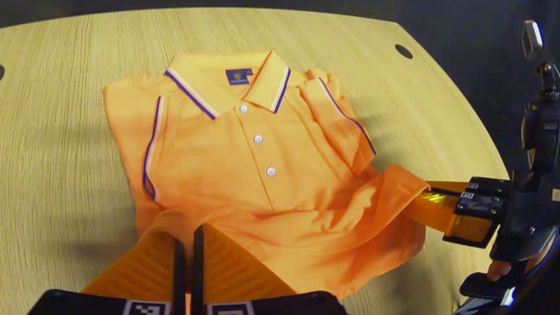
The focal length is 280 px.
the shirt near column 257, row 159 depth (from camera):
30.5 centimetres.
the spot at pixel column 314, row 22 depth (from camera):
52.1 centimetres.
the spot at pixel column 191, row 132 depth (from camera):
29.3 centimetres.
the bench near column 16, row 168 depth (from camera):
19.1 centimetres.
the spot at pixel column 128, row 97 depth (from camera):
28.3 centimetres.
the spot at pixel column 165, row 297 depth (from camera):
8.3 centimetres.
